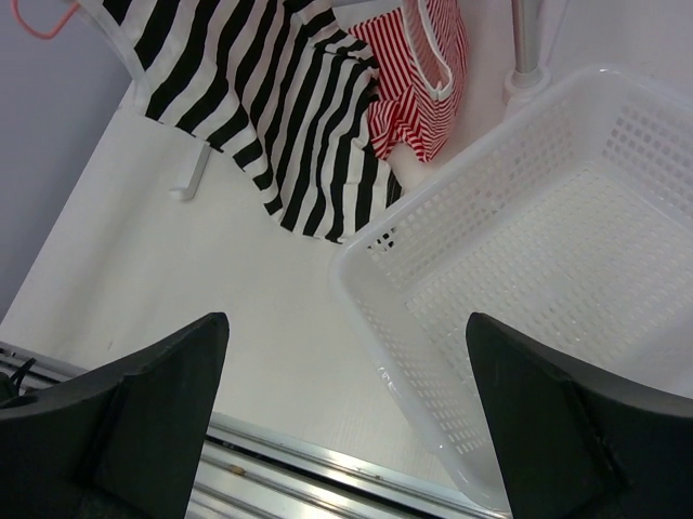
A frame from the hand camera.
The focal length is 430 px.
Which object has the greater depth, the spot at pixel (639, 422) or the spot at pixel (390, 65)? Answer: The spot at pixel (390, 65).
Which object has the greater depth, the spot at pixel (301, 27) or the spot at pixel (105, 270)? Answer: The spot at pixel (105, 270).
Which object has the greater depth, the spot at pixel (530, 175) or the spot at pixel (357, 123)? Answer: The spot at pixel (357, 123).
